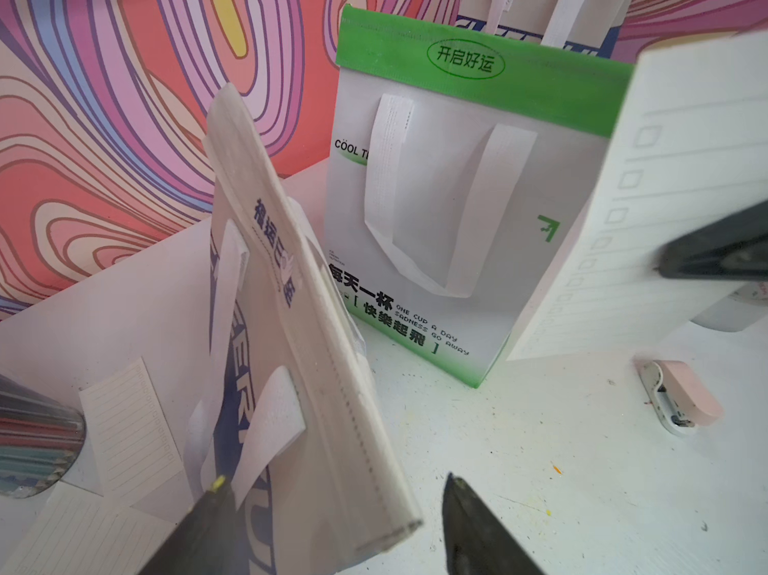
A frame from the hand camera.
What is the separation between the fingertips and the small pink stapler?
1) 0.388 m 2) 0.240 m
1)
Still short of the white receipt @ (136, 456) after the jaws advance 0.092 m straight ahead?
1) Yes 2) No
1)
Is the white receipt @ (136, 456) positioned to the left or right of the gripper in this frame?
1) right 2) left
2)
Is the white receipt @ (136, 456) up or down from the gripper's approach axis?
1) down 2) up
1)
